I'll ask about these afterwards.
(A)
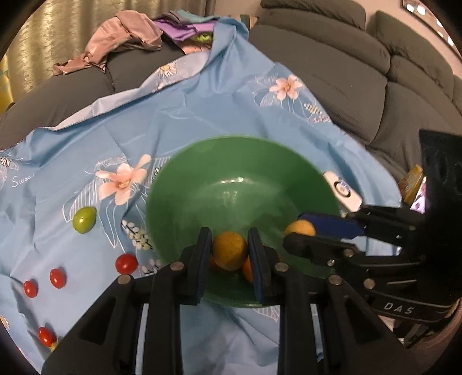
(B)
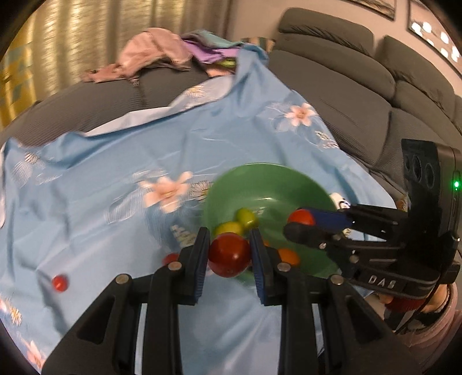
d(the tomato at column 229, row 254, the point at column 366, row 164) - 78 centimetres
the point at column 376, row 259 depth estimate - 9 centimetres
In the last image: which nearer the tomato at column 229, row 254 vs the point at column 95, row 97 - the tomato at column 229, row 254
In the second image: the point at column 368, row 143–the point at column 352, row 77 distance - 34 centimetres
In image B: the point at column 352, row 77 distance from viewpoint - 57 centimetres
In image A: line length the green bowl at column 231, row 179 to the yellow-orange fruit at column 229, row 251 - 16 centimetres
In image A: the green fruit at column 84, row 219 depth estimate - 19 centimetres
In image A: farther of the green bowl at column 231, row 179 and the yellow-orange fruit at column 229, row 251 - the green bowl
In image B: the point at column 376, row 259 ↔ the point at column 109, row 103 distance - 64 centimetres
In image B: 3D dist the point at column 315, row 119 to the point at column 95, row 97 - 74 centimetres
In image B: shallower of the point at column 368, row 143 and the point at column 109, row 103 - the point at column 109, row 103
